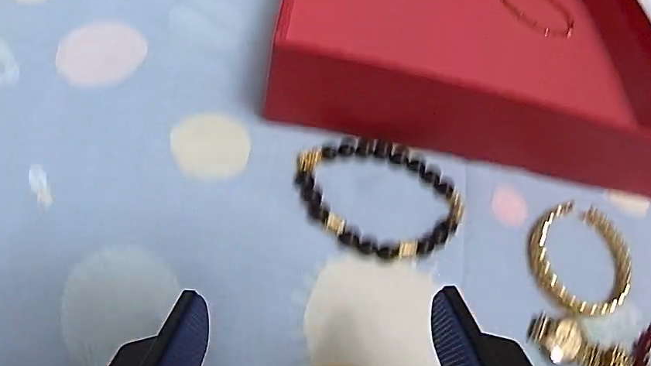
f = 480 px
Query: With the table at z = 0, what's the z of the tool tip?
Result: About 1.6 inches.
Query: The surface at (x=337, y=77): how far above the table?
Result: About 1.5 inches.
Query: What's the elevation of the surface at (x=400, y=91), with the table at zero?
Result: About 1.4 inches.
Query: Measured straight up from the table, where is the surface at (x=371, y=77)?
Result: About 1.6 inches.
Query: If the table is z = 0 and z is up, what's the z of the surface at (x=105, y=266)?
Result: About 0.0 inches.
